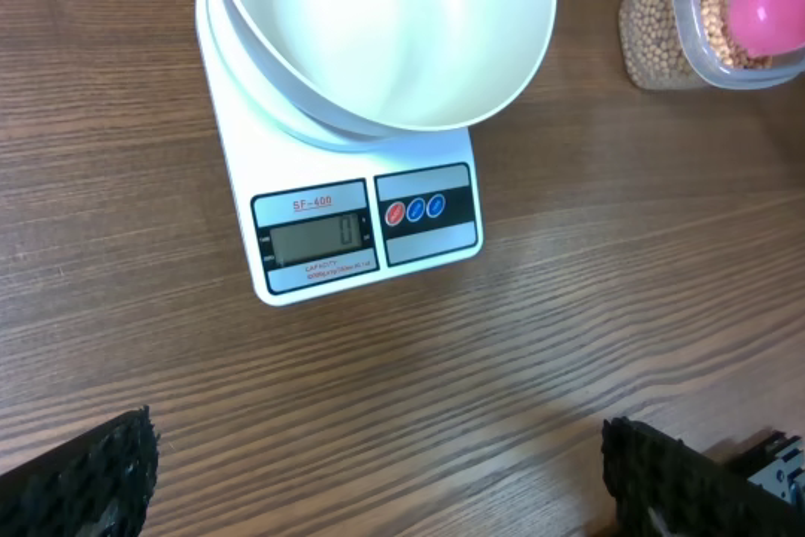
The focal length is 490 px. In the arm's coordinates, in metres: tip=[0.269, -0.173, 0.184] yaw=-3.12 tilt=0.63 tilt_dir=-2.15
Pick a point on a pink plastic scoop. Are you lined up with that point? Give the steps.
Pink plastic scoop: pixel (775, 27)
Going straight down, the gripper lands at: (256, 344)
Gap right in the picture ≈ 0.334 m
Gap up in the picture ≈ 0.219 m
Picture right, in the arm's axes = (cos(yaw), sin(yaw)) = (cos(-3.12), sin(-3.12)) = (-1.000, -0.022)
Picture up, in the arm's axes = (-sin(yaw), cos(yaw)) = (0.022, -1.000)
Move = gap right × picture right + gap up × picture up = 0.334 × (-1.000, -0.022) + 0.219 × (0.022, -1.000) = (-0.329, -0.226) m
New position = tip + move = (0.269, -0.173) + (-0.329, -0.226) = (-0.060, -0.399) m
Distance to move = √((-0.329)² + (-0.226)²) = 0.399 m
Lined up (within 0.02 m)? 0.399 ≥ 0.02, so no
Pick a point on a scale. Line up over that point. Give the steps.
Scale: pixel (358, 203)
Going straight down, the gripper lands at: (256, 344)
Gap right in the picture ≈ 0.054 m
Gap up in the picture ≈ 0.083 m
Picture right, in the arm's axes = (cos(yaw), sin(yaw)) = (cos(-3.12), sin(-3.12)) = (-1.000, -0.022)
Picture up, in the arm's axes = (-sin(yaw), cos(yaw)) = (0.022, -1.000)
Move = gap right × picture right + gap up × picture up = 0.054 × (-1.000, -0.022) + 0.083 × (0.022, -1.000) = (-0.052, -0.084) m
New position = tip + move = (0.269, -0.173) + (-0.052, -0.084) = (0.217, -0.257) m
Distance to move = √((-0.052)² + (-0.084)²) = 0.099 m
Lined up before moving (within 0.02 m)? 0.099 ≥ 0.02, so no
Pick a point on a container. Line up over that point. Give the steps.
Container: pixel (674, 61)
Going straight down, the gripper lands at: (256, 344)
Gap right in the picture ≈ 0.293 m
Gap up in the picture ≈ 0.207 m
Picture right, in the arm's axes = (cos(yaw), sin(yaw)) = (cos(-3.12), sin(-3.12)) = (-1.000, -0.022)
Picture up, in the arm's axes = (-sin(yaw), cos(yaw)) = (0.022, -1.000)
Move = gap right × picture right + gap up × picture up = 0.293 × (-1.000, -0.022) + 0.207 × (0.022, -1.000) = (-0.288, -0.213) m
New position = tip + move = (0.269, -0.173) + (-0.288, -0.213) = (-0.019, -0.386) m
Distance to move = √((-0.288)² + (-0.213)²) = 0.358 m
Lined up before moving (within 0.02 m)? 0.358 ≥ 0.02, so no
